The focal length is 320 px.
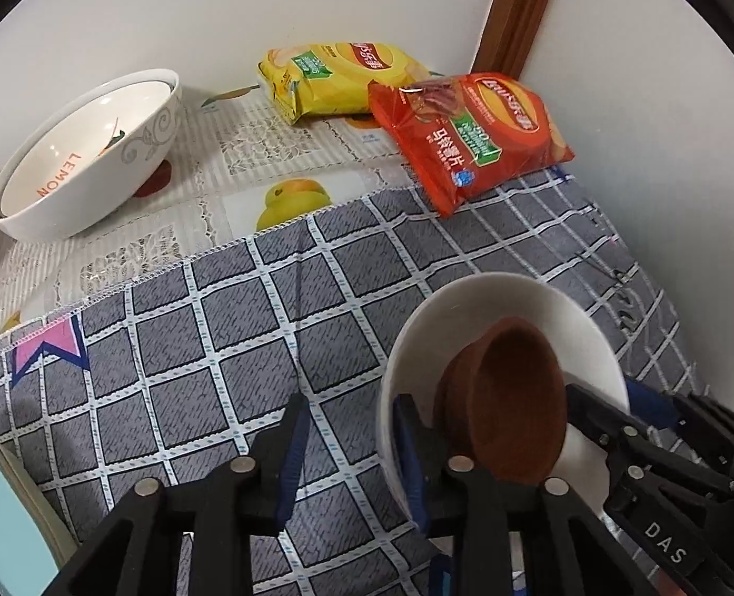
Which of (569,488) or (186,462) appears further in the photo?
(186,462)

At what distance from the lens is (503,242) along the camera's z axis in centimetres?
22.1

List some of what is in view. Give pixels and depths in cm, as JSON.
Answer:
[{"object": "white bowl", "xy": [492, 308], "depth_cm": 13.4}, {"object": "small brown bowl", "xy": [508, 403], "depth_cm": 12.1}]

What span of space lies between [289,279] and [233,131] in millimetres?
179

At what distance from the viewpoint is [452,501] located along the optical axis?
6.5 cm

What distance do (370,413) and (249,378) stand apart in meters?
0.063

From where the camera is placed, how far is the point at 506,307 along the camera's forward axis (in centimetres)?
13.5

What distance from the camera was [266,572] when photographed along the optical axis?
104 mm

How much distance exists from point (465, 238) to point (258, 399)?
0.542 ft

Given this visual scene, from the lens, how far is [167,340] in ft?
0.493

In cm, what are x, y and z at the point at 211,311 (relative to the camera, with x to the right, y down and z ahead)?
(-8.4, 0.6, 16.2)

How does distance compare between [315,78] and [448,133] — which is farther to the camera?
[315,78]

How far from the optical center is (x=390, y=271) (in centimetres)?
19.1

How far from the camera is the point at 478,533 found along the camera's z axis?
0.051 m

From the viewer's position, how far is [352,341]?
0.167m

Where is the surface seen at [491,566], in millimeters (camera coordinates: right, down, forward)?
(24, 50, 42)

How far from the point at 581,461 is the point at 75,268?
0.325 m

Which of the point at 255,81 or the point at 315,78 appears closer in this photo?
the point at 315,78
